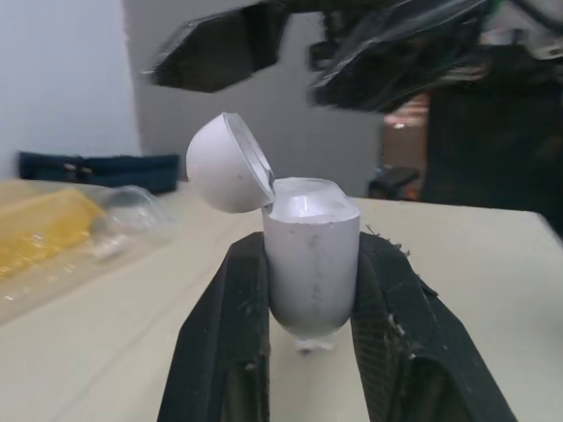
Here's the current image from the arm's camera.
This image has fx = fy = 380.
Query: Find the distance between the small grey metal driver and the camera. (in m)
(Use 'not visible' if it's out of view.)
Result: not visible
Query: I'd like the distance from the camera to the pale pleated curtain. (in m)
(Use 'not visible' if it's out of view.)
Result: not visible
Query: distance point (x=379, y=395) and point (x=338, y=3)
(in m)
Result: 0.134 m
